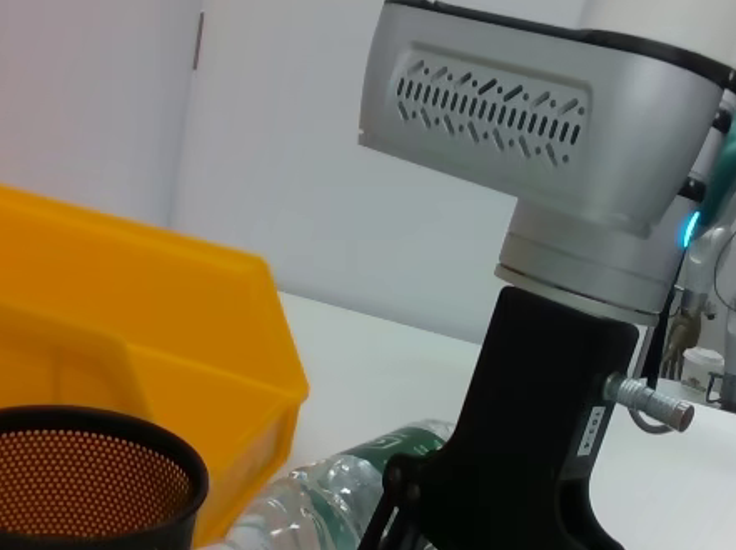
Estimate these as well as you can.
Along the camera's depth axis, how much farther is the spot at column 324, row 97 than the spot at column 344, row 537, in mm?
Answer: The extra depth of the spot at column 324, row 97 over the spot at column 344, row 537 is 393 mm.
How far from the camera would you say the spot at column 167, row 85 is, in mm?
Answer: The spot at column 167, row 85 lies at roughly 794 mm from the camera.
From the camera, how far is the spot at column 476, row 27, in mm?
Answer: The spot at column 476, row 27 sits 275 mm from the camera.
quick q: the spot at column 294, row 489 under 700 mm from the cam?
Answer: yep
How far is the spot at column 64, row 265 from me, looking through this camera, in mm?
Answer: The range from the camera to the spot at column 64, row 265 is 514 mm.
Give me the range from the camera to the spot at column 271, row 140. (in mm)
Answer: The spot at column 271, row 140 appears at a camera distance of 824 mm.
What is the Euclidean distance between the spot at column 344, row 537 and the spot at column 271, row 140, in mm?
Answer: Straight-line distance, the spot at column 344, row 537 to the spot at column 271, row 140: 470 mm.
